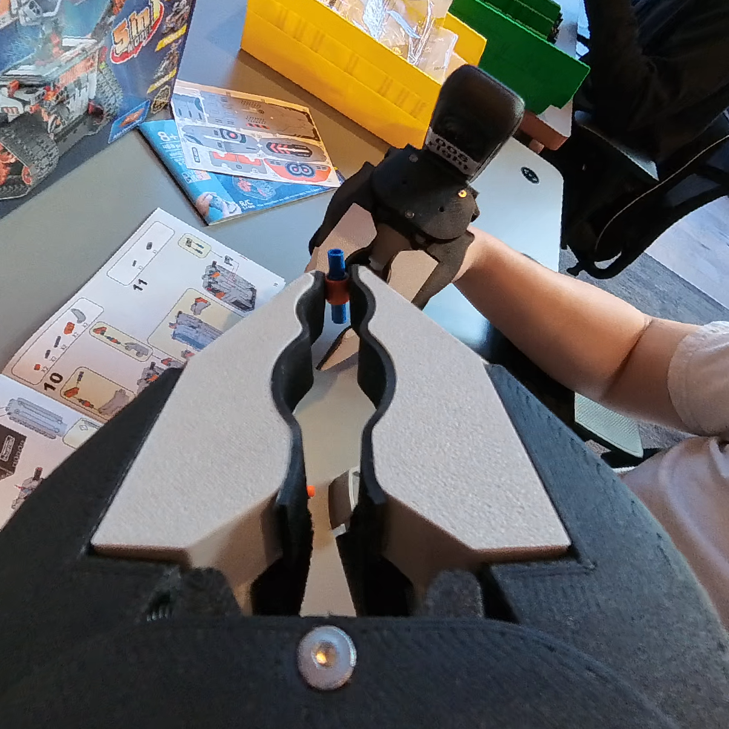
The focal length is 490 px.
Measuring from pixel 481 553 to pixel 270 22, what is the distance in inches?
24.68

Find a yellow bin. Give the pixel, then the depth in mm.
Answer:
(345, 57), 528 mm

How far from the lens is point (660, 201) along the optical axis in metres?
1.25

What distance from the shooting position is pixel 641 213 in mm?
1279

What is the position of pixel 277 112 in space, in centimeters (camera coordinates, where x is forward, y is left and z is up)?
(53.1, 10.2, 29.4)

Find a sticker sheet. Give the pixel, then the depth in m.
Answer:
[257,139], 0.492 m

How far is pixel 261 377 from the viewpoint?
0.09 meters

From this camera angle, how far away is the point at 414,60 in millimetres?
590

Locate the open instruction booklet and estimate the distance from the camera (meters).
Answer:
(24, 415), 0.279 meters

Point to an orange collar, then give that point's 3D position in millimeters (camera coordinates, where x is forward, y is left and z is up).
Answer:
(336, 282), at (138, 9, 25)

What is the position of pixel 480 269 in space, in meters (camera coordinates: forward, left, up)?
(0.433, -0.101, 0.088)

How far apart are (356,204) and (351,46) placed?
33.1 cm

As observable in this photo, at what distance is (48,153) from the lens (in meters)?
0.33

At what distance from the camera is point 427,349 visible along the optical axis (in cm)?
10.1

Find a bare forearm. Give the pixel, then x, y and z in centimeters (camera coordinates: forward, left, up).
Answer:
(565, 328), at (46.0, -18.4, 3.8)

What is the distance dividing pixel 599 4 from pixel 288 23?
2.801ft

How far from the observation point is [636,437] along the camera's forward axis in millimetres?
715

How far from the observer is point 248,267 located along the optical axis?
419 millimetres

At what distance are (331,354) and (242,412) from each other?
20.7cm
